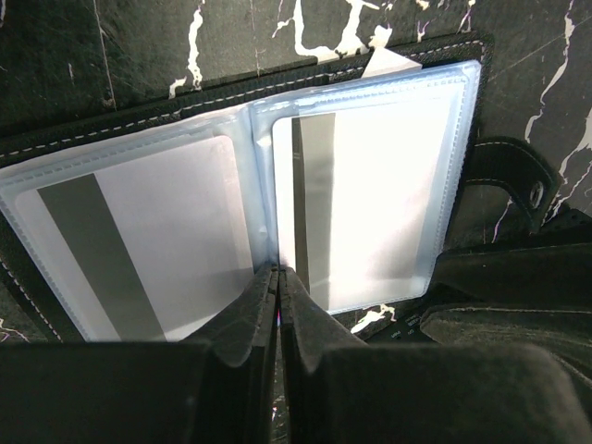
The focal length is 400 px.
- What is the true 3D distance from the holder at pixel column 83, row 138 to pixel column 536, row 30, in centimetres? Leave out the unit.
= 14.8
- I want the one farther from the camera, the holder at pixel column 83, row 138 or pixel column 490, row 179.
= pixel column 490, row 179
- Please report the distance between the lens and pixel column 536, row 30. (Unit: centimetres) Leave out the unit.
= 13.8
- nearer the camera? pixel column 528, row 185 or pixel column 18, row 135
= pixel column 18, row 135
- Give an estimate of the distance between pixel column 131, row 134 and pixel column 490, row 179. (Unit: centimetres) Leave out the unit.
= 14.2
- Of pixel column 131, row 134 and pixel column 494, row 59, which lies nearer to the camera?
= pixel column 131, row 134
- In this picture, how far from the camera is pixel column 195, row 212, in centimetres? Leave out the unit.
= 12.0
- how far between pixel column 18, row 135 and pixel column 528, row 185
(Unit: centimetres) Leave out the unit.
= 19.2
